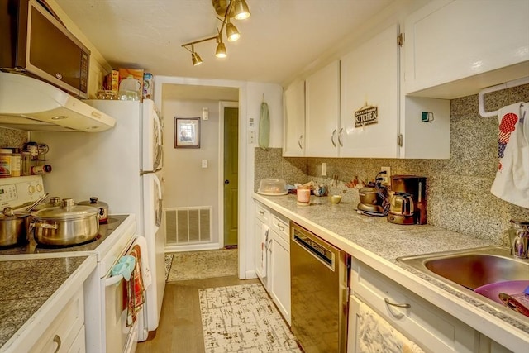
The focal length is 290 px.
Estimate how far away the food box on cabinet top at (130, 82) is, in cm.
239.3
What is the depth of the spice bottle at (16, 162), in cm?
151.3
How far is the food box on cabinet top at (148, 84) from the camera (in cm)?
255.1
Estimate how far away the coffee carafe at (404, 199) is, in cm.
161.4
